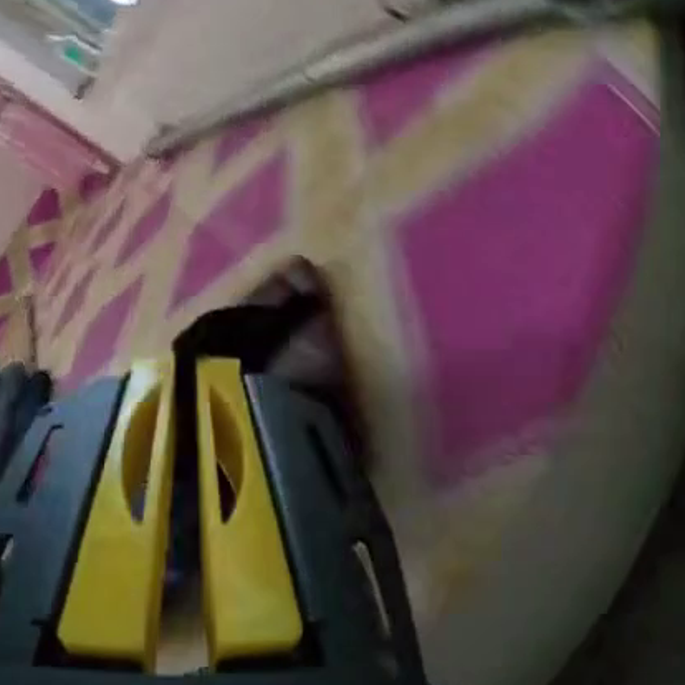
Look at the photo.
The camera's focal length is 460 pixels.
Do you think the point at [5, 78] or the point at [40, 257] is closer to the camera?
(A) the point at [5, 78]
(B) the point at [40, 257]

(A) the point at [5, 78]

Estimate how far from the lens the point at [35, 288] is.
(A) 292cm
(B) 167cm
(C) 95cm

(B) 167cm

Find the distance between the point at [88, 28] and the camera.
(A) 70cm
(B) 102cm
(C) 150cm

(B) 102cm

How far are the point at [88, 28] and the point at [40, 257] from each other?
(A) 236cm
(B) 108cm
(C) 49cm

(B) 108cm

Measure the point at [5, 78] to the point at [35, 288], straight line.
(A) 42cm
(B) 391cm
(C) 89cm
(D) 186cm

(C) 89cm

